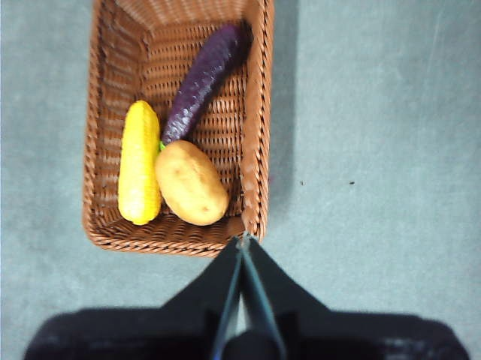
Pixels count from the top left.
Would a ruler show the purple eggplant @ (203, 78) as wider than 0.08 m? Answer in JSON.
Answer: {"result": false}
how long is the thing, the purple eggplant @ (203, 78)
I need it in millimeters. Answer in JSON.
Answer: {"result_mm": 157}
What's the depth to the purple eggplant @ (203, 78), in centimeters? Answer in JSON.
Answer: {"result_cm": 34.5}
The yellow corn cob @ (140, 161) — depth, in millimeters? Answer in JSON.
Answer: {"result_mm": 349}
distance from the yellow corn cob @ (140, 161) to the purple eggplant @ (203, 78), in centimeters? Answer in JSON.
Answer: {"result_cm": 10.7}
